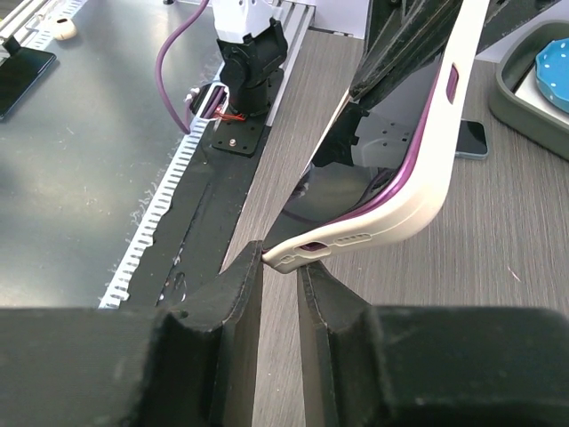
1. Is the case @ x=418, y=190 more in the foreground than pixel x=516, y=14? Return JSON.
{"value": true}
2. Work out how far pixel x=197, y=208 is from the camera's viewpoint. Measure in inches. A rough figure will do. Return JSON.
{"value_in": 19}
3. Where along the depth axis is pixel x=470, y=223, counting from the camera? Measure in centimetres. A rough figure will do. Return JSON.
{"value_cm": 49}
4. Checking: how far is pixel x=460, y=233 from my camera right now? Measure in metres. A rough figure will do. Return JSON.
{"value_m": 0.48}
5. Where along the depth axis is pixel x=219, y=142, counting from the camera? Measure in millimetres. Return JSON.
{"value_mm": 540}
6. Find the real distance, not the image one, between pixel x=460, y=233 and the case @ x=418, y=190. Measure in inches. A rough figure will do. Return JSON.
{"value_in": 18}
